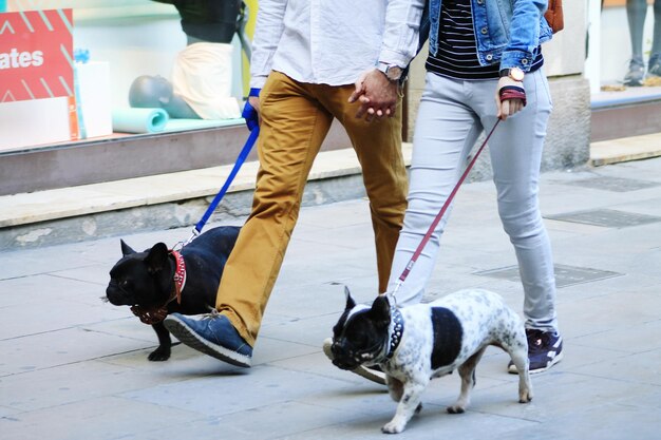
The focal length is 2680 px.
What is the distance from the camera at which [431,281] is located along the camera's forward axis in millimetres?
14180

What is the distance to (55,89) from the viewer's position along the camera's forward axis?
1817 centimetres

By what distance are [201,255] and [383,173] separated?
0.88m

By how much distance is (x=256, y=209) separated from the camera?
429 inches

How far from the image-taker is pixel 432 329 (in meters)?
8.92

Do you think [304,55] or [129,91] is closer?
[304,55]

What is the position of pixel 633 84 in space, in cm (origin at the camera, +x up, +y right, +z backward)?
(127, 283, -2512)

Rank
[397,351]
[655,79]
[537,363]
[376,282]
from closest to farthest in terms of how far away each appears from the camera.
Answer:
[397,351] < [537,363] < [376,282] < [655,79]

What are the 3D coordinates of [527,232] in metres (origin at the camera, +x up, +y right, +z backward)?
(-0.05, 0.77, -10.45)

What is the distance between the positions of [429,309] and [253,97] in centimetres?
251

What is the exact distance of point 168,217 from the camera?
17.5m

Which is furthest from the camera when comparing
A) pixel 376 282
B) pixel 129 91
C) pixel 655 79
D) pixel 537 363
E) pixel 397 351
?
pixel 655 79

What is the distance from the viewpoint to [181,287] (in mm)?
10906

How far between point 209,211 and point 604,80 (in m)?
13.8

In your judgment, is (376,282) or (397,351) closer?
(397,351)

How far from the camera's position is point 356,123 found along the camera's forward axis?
10.8 metres

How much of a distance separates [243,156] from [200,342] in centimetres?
136

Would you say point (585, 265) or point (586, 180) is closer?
point (585, 265)

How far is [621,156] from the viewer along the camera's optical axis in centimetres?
2250

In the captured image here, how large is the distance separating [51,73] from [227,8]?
239cm

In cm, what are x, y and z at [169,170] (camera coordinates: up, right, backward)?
(35, -114, -1906)

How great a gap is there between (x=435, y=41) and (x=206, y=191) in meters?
7.78

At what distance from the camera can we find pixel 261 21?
11297 millimetres
